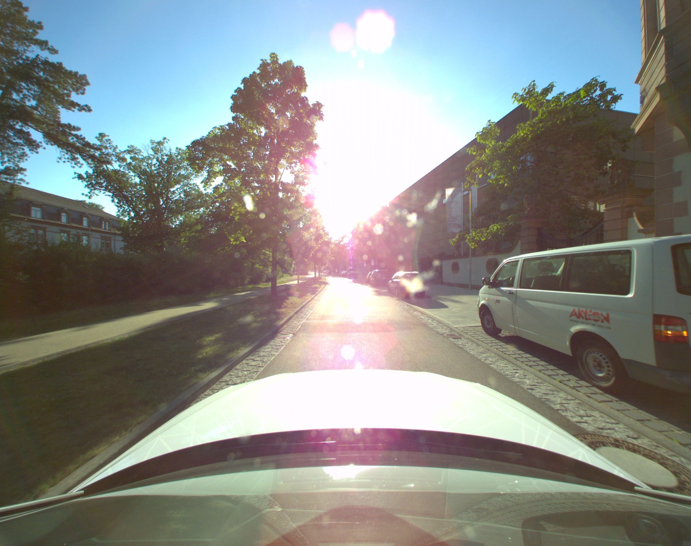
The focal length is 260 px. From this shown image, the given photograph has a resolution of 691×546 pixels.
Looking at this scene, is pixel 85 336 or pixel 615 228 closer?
pixel 85 336

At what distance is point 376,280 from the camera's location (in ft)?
84.4

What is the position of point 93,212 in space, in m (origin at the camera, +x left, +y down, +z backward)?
(52.58, -11.80, -52.86)

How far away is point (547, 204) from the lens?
17.1 metres

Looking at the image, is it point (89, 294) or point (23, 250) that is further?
point (89, 294)

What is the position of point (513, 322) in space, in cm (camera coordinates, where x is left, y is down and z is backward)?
(-336, 105, -534)

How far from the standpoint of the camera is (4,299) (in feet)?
23.0

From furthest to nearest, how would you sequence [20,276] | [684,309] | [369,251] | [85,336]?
[369,251]
[20,276]
[85,336]
[684,309]

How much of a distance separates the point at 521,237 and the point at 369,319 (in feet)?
34.7

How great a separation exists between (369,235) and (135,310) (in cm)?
4668

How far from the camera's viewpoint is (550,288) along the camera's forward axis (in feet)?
13.8

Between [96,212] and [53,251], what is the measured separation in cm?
6633

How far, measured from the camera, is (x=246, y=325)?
7.08m

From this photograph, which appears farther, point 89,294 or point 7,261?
point 89,294

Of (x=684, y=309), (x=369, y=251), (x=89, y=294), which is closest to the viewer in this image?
(x=684, y=309)

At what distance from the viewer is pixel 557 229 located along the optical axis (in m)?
14.3

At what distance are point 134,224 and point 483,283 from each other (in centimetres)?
5198

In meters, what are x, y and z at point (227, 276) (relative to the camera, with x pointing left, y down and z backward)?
(8.32, 0.31, -17.45)

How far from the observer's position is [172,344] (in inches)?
202

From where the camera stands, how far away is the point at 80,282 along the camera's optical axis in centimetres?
799

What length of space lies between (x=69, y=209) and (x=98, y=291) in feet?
187

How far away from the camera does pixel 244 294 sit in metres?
15.1

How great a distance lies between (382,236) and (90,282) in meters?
55.1
